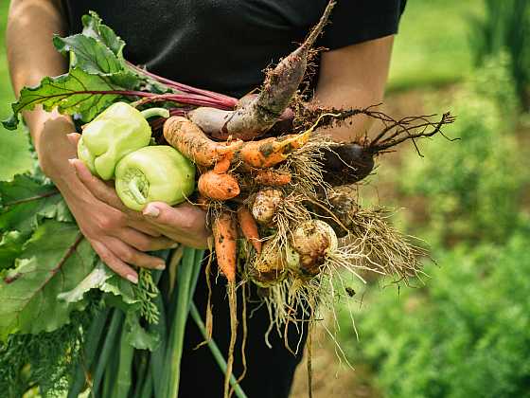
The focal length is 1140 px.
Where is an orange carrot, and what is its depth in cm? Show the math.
Pixel: (196, 142)
Endpoints: (164, 126), (229, 157)
Apparent span = √((229 - 164)² + (157 - 126)²) = 72 px
Actual span ≈ 7.6 cm
Depth = focal length · actual span / apparent span = 1140 · 7.6 / 72 = 120.3 cm
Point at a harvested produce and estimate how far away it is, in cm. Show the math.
Pixel: (114, 137)
Endpoints: (83, 162), (160, 108)
Apparent span = √((160 - 83)² + (162 - 108)²) = 94 px
Actual span ≈ 9.8 cm
Depth = focal length · actual span / apparent span = 1140 · 9.8 / 94 = 118.9 cm
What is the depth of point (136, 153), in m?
1.189
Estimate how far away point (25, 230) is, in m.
1.349
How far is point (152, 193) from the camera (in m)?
1.186
